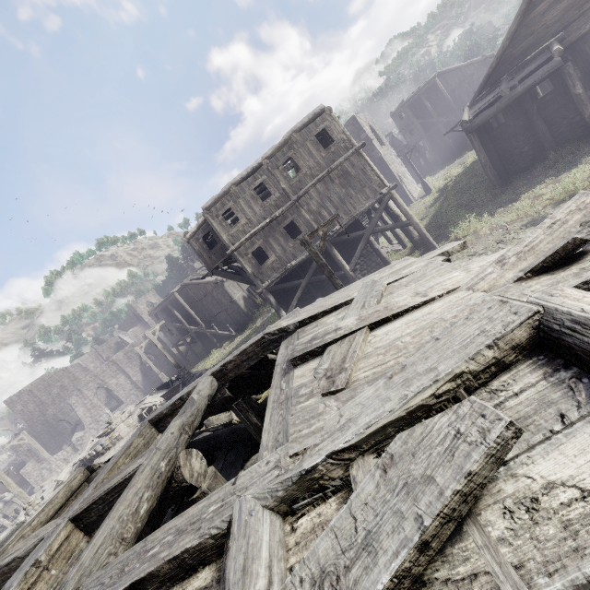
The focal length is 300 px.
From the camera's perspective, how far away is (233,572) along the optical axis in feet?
5.14

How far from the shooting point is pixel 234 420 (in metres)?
13.4

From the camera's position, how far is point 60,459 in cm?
3547

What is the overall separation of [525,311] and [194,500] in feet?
16.1

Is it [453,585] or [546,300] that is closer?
[453,585]

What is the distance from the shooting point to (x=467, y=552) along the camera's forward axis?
3.96ft

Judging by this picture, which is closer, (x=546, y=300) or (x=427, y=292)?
(x=546, y=300)

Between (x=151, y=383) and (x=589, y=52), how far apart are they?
51454 millimetres

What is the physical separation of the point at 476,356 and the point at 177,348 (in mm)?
44234

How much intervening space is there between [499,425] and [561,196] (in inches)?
630

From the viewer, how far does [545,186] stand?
568 inches

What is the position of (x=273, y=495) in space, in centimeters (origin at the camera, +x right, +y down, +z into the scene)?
(-14, 127, 187)

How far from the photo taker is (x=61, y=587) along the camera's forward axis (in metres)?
2.69

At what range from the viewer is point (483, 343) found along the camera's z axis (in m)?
1.67

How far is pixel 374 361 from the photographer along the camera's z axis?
2652mm

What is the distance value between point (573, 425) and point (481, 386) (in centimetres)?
42

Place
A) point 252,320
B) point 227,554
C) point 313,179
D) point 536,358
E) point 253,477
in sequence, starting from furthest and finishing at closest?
point 252,320 > point 313,179 > point 253,477 > point 227,554 > point 536,358

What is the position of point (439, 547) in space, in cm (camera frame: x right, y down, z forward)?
(58, 102, 119)

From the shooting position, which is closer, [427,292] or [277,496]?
[277,496]

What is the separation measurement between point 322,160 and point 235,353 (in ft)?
44.2

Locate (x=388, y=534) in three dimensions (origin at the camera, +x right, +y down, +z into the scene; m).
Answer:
(0.41, 1.04, 1.28)

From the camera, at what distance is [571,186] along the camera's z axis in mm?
11938

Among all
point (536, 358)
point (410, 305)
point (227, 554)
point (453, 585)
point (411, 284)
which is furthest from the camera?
point (411, 284)
